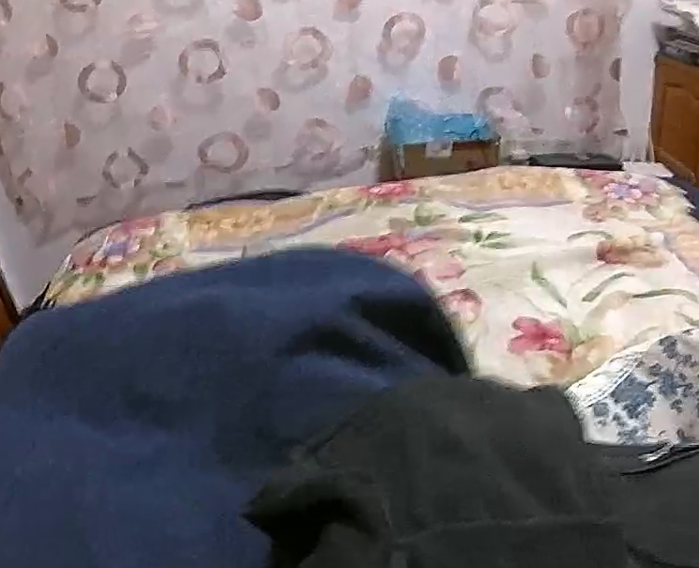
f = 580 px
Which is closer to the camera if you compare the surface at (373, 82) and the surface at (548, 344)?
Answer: the surface at (548, 344)
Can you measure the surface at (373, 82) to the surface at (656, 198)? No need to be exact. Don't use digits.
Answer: one hundred centimetres
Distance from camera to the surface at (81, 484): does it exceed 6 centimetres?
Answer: yes
